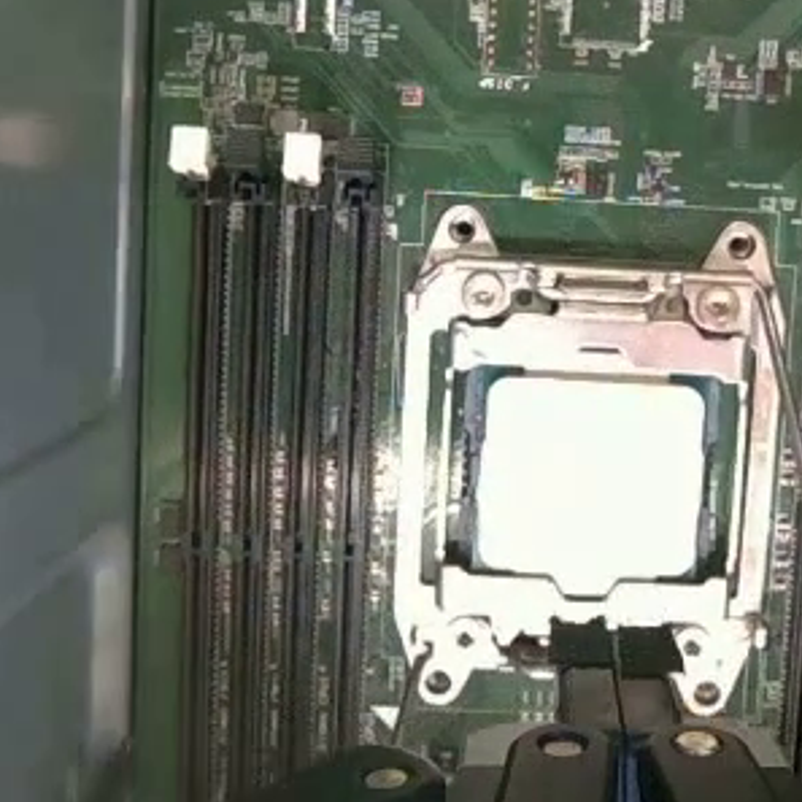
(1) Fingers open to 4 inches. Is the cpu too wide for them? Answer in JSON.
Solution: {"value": false}
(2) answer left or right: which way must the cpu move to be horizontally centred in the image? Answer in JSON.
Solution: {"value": "left"}
